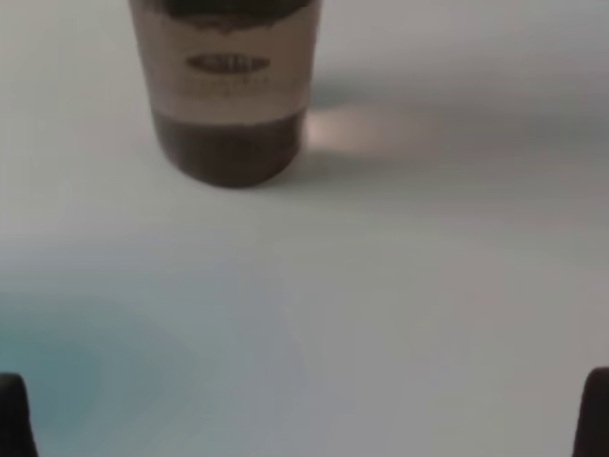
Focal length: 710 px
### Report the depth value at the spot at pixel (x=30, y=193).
around 28.9 cm

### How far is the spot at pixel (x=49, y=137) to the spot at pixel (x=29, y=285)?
around 7.4 cm

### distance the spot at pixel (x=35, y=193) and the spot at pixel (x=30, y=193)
around 0.2 cm

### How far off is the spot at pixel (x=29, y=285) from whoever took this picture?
around 26.5 cm

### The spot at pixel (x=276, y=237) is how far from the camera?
around 28.7 cm

